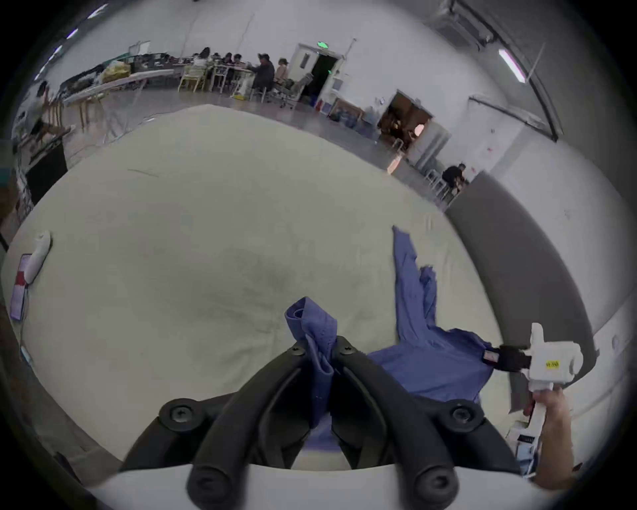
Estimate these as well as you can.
distance between point (x=438, y=176) and point (x=468, y=236) (millimetres): 5035
depth at point (x=468, y=236) (millimetres): 1021
more remote of point (x=232, y=193) and point (x=438, y=176): point (x=438, y=176)
point (x=166, y=231) depth value (millimetres): 295
direct distance point (x=166, y=231)–point (x=453, y=133) (millimetres): 8479
point (x=188, y=224) range from camera (millimetres): 328
depth reading for point (x=453, y=133) (millimetres): 4963
